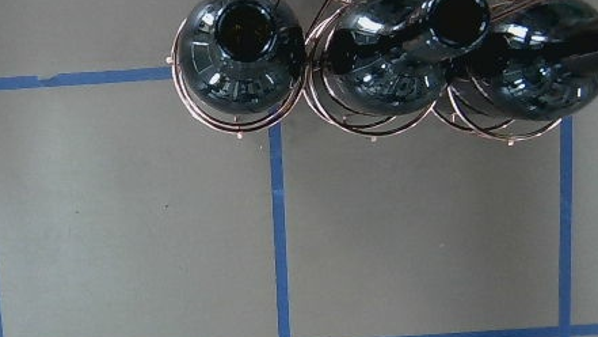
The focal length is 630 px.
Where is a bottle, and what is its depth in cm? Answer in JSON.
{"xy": [240, 50], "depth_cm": 25.3}
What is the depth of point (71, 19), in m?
0.50
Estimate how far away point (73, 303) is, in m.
0.53
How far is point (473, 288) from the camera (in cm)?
53.2
